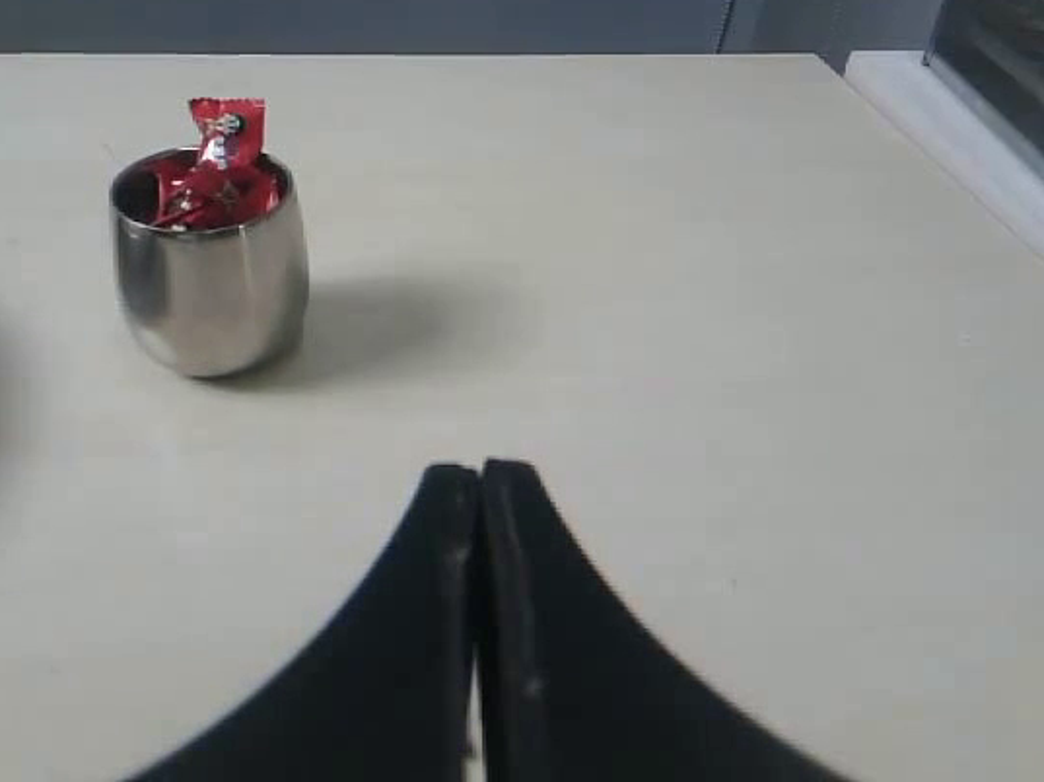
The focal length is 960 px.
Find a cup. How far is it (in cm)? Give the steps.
Position in the image: (212, 286)
Opposite edges: (115, 267), (305, 256)
Size in the image = sqrt((305 - 115)^2 + (267 - 256)^2) = 190 px
Actual size ≈ 6.9 cm
Depth = focal length * actual size / size in the image = 960 * 6.9 / 190 = 34.9 cm
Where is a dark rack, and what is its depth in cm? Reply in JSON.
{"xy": [1033, 34], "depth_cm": 56.1}
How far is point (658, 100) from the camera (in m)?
0.631
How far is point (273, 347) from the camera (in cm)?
38.2
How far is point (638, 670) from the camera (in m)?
0.074
